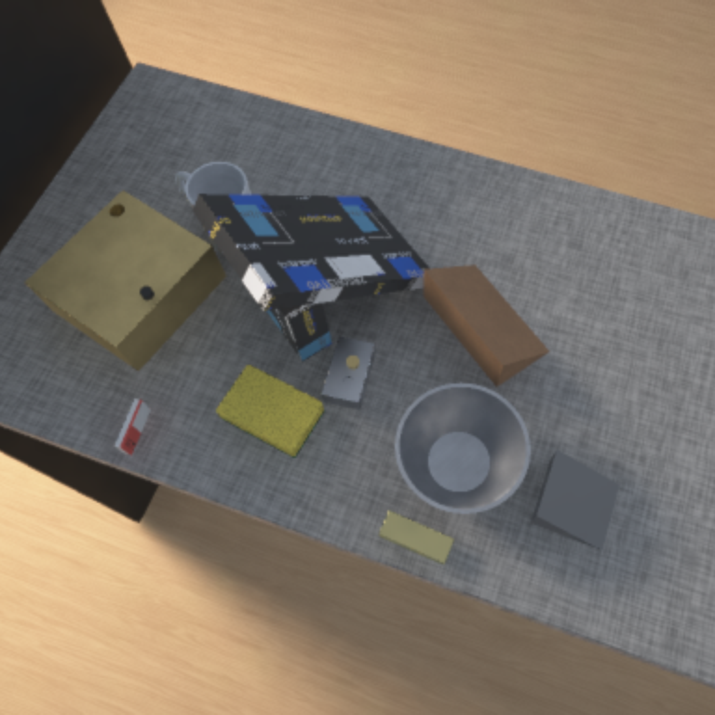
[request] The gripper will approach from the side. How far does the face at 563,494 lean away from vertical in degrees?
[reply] 64 deg
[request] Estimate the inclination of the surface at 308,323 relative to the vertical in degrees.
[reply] 0 deg
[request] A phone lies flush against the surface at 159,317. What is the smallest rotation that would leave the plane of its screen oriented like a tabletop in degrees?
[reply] 89 deg
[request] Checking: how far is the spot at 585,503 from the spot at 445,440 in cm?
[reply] 16 cm
